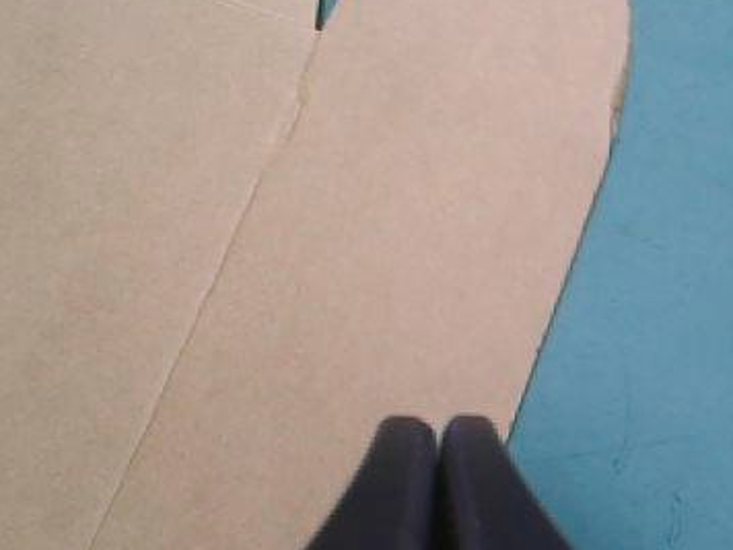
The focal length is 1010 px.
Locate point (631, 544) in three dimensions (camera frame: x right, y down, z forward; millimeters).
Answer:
(72, 74, 280)

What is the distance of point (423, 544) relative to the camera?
9.3cm

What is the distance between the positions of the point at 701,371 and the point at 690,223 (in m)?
0.044

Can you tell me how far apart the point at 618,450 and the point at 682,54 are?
12.4 cm

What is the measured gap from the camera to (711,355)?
0.288m

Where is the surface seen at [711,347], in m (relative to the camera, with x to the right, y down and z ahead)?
(0.099, 0.021, 0.289)

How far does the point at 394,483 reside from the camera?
10.1 cm

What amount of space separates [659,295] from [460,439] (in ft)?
0.651

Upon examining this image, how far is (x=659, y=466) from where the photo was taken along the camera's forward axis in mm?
283

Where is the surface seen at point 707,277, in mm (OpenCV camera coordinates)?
(100, 1, 294)

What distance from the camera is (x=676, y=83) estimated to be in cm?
30.9

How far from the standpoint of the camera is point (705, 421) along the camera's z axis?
0.933 feet

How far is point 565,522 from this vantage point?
0.930 feet

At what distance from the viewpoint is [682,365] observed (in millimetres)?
289

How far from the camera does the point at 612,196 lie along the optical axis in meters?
0.303
